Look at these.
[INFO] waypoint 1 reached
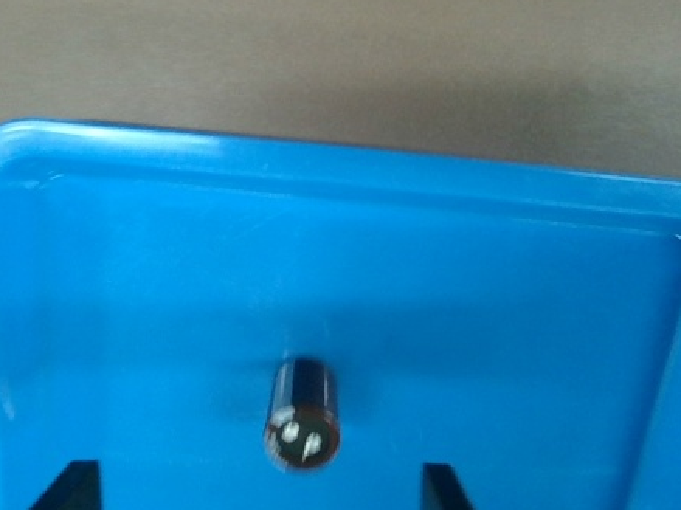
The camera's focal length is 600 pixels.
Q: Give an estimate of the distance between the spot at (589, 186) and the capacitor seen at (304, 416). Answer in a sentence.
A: My estimate is 13.9 cm.
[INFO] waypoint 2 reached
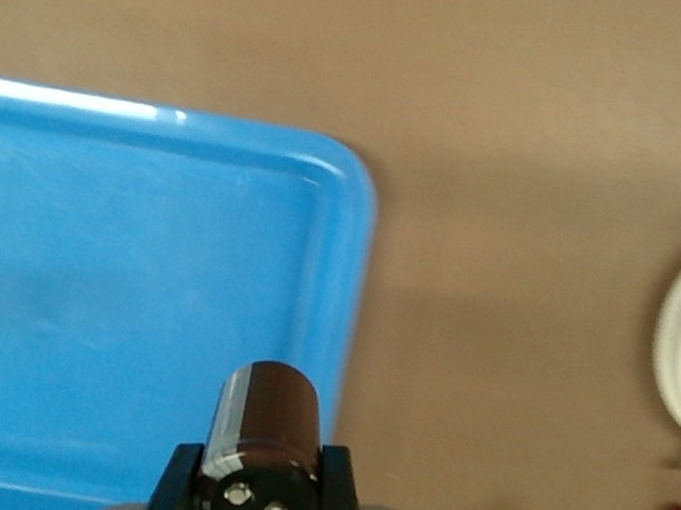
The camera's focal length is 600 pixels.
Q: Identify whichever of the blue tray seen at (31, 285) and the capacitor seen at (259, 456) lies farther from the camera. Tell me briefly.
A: The blue tray, by depth.
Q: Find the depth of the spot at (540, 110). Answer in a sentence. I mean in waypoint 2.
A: Its depth is about 33.1 cm.
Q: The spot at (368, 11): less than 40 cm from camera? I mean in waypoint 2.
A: Yes.
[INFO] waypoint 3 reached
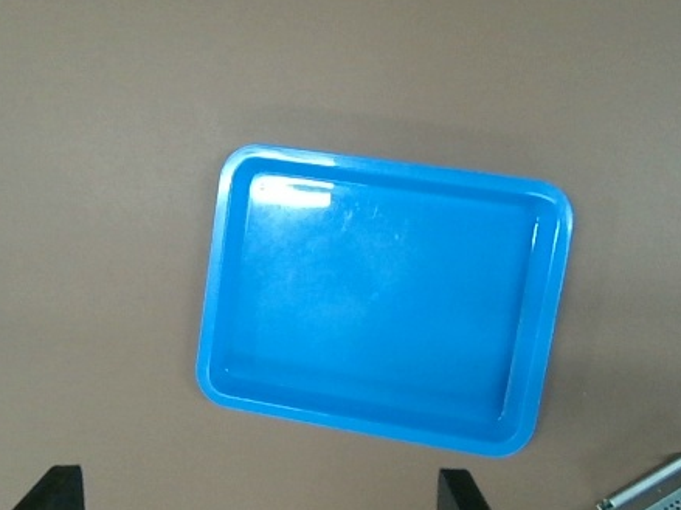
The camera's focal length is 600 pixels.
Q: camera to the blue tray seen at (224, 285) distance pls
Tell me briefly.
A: Roughly 59.9 cm.
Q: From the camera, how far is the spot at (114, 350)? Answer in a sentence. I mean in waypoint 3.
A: Its depth is about 62.7 cm.
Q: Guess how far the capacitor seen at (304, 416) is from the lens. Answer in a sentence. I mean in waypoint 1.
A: That's 23.3 cm.
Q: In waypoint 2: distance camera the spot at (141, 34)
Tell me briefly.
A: Close to 30.4 cm.
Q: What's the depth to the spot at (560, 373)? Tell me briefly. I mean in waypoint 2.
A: Approximately 36.4 cm.
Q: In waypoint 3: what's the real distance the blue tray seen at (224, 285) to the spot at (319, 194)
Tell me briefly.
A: ~13.2 cm
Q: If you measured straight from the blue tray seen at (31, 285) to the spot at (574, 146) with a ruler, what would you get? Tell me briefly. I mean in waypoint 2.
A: Estimated: 30.9 cm.
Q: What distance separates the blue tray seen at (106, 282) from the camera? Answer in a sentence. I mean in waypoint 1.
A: The blue tray seen at (106, 282) sits about 26.2 cm away.
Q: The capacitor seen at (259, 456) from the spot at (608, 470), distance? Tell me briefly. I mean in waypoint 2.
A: Just about 32.3 cm.
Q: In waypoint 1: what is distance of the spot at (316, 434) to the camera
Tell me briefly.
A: Close to 23.5 cm.
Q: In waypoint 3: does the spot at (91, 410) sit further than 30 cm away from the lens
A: Yes.
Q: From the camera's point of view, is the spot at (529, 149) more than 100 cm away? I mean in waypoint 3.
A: No.
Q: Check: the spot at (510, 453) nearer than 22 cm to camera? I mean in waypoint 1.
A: No.
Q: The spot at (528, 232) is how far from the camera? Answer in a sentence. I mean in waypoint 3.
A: It's roughly 59.3 cm from the lens.
